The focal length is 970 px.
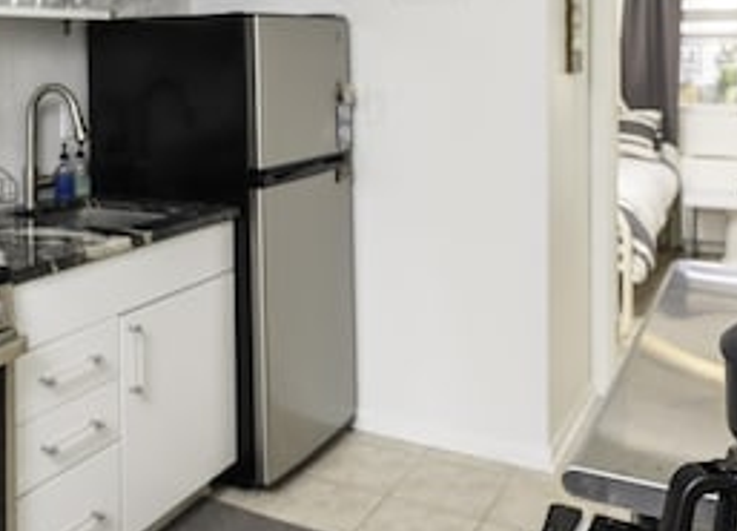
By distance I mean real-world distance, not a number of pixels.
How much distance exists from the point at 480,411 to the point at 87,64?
1.84 metres

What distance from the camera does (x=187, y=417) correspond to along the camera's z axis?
9.55ft

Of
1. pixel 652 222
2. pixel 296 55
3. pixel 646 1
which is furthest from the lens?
pixel 646 1

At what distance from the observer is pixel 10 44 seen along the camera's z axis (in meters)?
2.91

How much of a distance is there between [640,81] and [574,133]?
3.69 meters

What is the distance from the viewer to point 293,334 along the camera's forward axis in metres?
3.26

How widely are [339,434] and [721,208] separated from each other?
4024mm

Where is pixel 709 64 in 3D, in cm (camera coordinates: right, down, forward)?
(237, -143, 709)

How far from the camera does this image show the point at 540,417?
11.5 feet

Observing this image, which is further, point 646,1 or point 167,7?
point 646,1

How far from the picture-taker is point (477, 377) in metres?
3.57

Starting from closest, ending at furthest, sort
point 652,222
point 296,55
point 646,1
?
point 296,55 → point 652,222 → point 646,1

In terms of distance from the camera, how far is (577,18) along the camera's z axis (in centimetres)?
360

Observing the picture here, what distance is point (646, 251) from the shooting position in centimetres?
561

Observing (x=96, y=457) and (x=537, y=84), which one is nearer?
(x=96, y=457)

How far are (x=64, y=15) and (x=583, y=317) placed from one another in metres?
2.32

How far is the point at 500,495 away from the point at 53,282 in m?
1.71

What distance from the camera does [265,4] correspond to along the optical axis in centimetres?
364

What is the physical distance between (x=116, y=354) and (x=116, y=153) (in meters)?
0.91

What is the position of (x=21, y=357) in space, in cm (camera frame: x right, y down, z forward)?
(-80, 21, 220)

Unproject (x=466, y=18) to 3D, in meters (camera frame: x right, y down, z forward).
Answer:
(0.33, -0.86, 3.36)

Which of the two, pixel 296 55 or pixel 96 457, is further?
pixel 296 55

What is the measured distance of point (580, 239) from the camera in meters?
3.86
